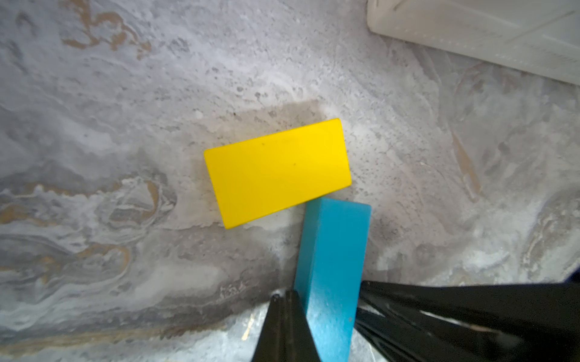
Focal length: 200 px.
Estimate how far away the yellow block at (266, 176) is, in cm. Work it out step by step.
True span ≈ 5.7 cm
Edge pixels: (214, 189), (347, 158)
Span in pixels = sqrt((347 - 214)^2 + (189 - 158)^2) = 137 px
Depth = focal length * true span / span in pixels = 200 * 5.7 / 137 = 8.3 cm
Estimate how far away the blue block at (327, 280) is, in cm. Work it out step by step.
True span ≈ 2.9 cm
Edge pixels: (296, 275), (359, 285)
Span in pixels = sqrt((359 - 296)^2 + (285 - 275)^2) = 64 px
Depth = focal length * true span / span in pixels = 200 * 2.9 / 64 = 9.1 cm
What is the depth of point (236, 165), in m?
0.078
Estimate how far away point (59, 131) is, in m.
0.073
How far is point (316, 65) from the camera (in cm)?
10.0
